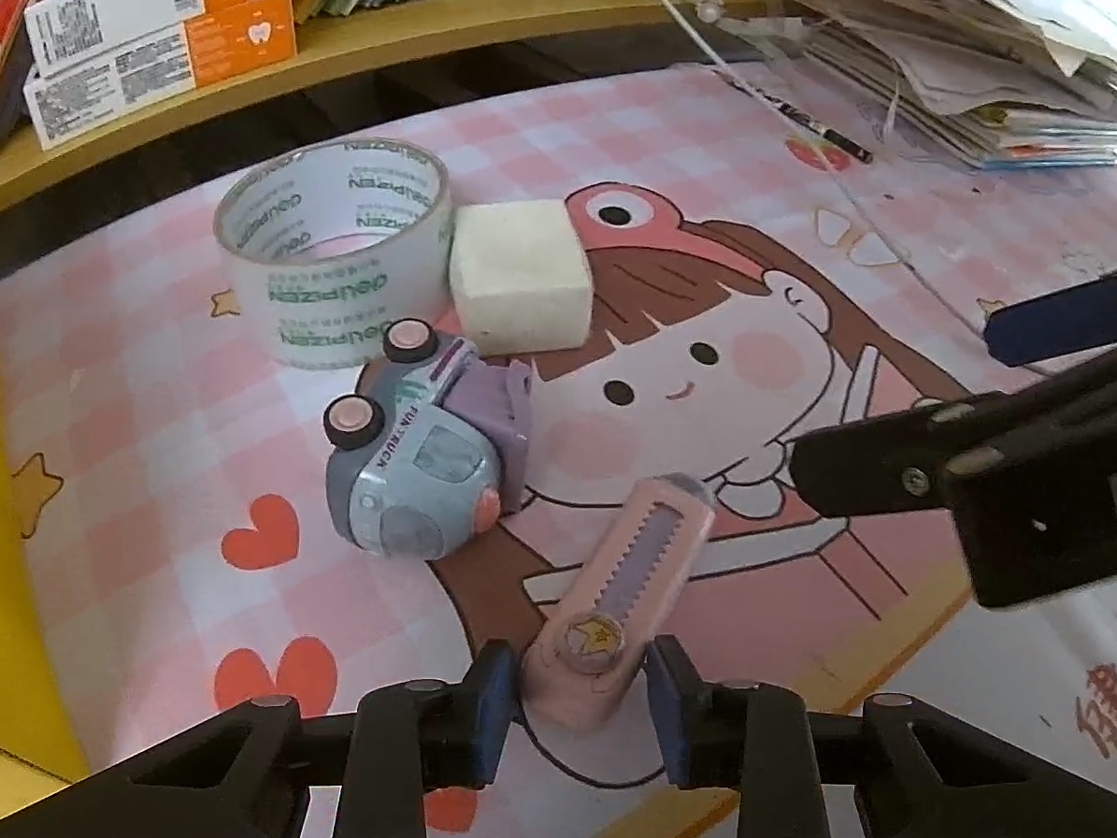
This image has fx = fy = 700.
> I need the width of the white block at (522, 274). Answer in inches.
1.8 in
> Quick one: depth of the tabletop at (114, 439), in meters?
0.199 m
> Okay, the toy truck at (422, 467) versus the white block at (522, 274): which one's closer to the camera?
the toy truck
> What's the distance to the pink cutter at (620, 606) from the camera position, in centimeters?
15.1 cm
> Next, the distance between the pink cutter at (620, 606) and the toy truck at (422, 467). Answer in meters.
0.055 m
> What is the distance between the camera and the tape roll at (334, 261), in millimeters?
190 mm
